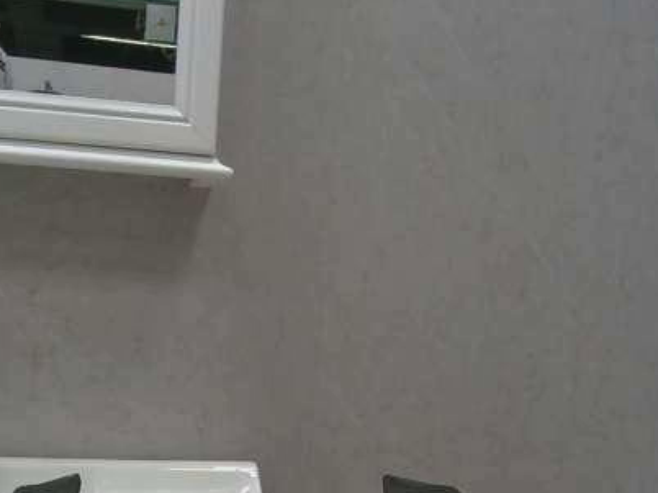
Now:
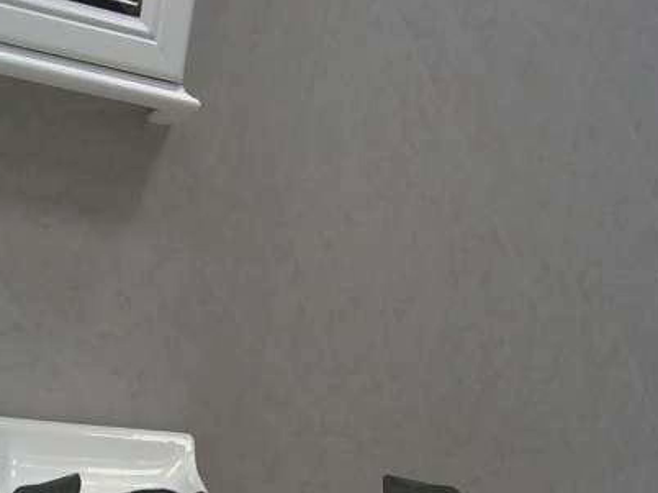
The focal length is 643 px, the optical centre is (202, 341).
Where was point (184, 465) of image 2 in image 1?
[250, 491]
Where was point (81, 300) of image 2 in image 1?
[145, 350]
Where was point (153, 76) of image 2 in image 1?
[189, 152]
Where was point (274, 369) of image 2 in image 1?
[326, 396]
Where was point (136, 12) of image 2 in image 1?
[171, 100]
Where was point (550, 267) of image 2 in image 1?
[588, 274]
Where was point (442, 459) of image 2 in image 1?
[500, 468]
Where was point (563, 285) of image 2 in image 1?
[604, 290]
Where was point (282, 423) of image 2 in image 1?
[339, 445]
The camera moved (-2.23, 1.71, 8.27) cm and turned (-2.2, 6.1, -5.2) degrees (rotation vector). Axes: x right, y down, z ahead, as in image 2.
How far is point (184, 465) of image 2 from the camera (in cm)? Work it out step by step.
In image 1: (250, 491)
Lens distortion: small
With the camera's turn undone = (250, 491) rotated by (2.2, -6.1, 5.2) degrees = (169, 466)
Disparity in x = 169 - 184 = -15 px
Pixels from centre = 169 - 202 = -33 px
Depth = (focal length * move right - pixels from centre * move ahead) / disparity = (643 * (-2.23) - (-33) * 8.27) / (-15) = (-1433.89 - (-272.91)) / (-15) = -1160.98 / (-15) = 77.4 cm
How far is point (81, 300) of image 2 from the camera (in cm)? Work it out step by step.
In image 1: (145, 350)
Lens distortion: small
With the camera's turn undone = (145, 350) rotated by (2.2, -6.1, 5.2) degrees = (76, 317)
Disparity in y = 317 - 300 = 17 px
Pixels from centre = 317 - 341 = -24 px
Depth = (focal length * move down - pixels from centre * move ahead) / disparity = (643 * 1.71 - (-24) * 8.27) / 17 = (1099.53 - (-198.48)) / 17 = 1298.01 / 17 = 76.4 cm
